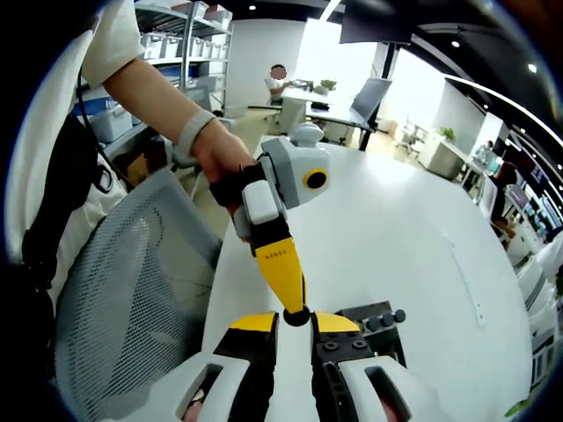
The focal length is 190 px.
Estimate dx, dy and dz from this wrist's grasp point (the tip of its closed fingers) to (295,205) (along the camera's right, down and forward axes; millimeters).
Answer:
(2, -83, 95)

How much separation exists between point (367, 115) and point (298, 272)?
2.641 ft

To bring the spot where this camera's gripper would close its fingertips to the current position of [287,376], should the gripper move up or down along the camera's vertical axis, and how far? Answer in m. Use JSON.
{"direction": "down", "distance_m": 0.132}

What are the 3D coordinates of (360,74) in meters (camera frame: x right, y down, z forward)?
(1.530, -3.261, 2.895)

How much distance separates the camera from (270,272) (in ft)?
0.384

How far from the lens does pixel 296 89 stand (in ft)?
7.834

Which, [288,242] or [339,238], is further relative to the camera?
[339,238]

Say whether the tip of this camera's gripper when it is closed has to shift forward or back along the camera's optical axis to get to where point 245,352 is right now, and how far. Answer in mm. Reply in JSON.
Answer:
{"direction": "back", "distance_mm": 62}

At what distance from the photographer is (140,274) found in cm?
17.4

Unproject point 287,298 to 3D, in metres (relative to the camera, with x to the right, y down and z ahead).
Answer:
(-0.002, 0.048, 0.113)

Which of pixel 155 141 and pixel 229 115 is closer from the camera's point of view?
pixel 155 141

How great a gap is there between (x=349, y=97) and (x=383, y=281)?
4293 millimetres

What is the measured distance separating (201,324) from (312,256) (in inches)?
8.65

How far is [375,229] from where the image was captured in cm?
38.3

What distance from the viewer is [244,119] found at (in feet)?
9.862

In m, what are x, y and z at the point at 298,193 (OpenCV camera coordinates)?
(0.010, -0.033, 0.206)

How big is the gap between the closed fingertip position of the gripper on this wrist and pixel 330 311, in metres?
0.152

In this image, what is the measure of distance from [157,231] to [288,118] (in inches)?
101.38

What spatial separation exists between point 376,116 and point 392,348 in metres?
0.944

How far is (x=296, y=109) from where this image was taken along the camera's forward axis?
2.022 m

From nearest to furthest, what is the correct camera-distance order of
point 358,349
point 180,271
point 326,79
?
point 358,349, point 180,271, point 326,79

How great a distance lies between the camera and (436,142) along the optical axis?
262.4 cm

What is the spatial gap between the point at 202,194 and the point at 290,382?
1544 mm

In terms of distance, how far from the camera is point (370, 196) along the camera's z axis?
18.52 inches

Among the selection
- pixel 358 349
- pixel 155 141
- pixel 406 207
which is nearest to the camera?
pixel 358 349

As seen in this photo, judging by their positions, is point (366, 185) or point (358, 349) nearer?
point (358, 349)

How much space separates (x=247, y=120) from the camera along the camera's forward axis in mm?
2979
